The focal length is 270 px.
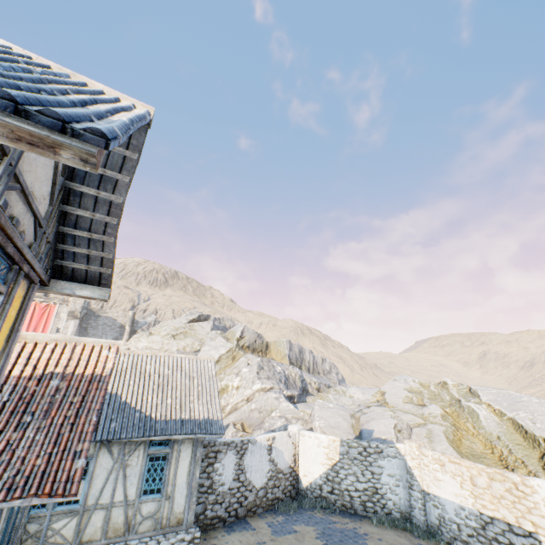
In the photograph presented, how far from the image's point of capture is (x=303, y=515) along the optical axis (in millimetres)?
12133

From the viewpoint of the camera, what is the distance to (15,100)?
169 centimetres

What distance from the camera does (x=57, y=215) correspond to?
5.03m

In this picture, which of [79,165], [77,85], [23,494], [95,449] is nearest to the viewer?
[79,165]

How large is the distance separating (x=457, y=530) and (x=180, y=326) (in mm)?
39486

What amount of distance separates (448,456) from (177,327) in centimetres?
3899

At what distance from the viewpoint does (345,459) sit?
1355cm

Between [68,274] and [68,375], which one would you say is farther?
[68,375]

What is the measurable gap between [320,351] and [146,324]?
5025cm

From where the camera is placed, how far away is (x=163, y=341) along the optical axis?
40.2 meters

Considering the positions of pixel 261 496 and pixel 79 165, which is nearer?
pixel 79 165

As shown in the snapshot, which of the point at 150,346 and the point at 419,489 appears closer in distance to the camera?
the point at 419,489

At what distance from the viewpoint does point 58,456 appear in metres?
5.51

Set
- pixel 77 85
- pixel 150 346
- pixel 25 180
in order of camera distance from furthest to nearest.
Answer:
1. pixel 150 346
2. pixel 77 85
3. pixel 25 180

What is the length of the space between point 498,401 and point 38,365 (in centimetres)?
2175

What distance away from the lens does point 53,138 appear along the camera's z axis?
5.88ft

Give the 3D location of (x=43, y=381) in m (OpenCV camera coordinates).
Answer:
(-5.54, 2.65, 6.60)

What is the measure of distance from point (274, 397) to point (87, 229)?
65.3 feet

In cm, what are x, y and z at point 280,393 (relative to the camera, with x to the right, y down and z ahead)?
(65, 969, 2175)

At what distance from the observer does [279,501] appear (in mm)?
12875

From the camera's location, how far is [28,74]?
2.92m

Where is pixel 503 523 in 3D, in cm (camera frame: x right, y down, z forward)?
(787, 854, 928)

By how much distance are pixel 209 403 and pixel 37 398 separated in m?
6.79
